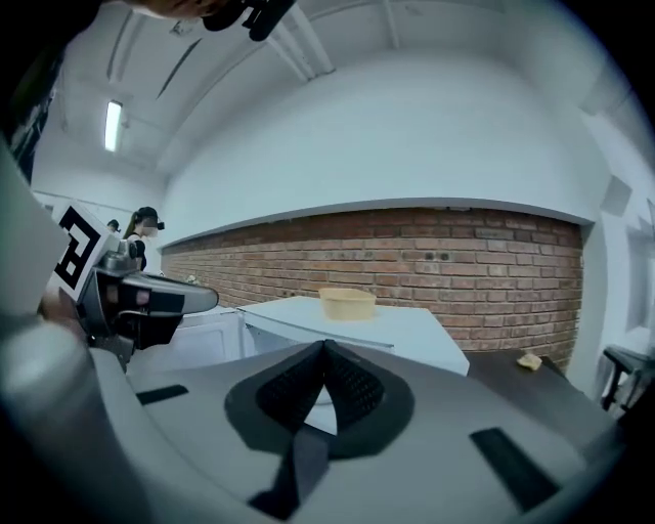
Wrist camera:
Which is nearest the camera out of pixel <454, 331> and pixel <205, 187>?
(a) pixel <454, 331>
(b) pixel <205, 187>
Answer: a
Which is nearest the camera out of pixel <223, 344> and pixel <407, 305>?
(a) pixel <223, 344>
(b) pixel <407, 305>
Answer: a
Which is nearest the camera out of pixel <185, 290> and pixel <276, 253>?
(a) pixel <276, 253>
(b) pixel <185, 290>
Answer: b
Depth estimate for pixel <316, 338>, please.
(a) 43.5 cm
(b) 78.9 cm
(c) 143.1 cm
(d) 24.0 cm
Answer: d
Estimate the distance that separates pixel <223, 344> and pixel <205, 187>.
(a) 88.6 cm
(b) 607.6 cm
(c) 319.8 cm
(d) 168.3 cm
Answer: d
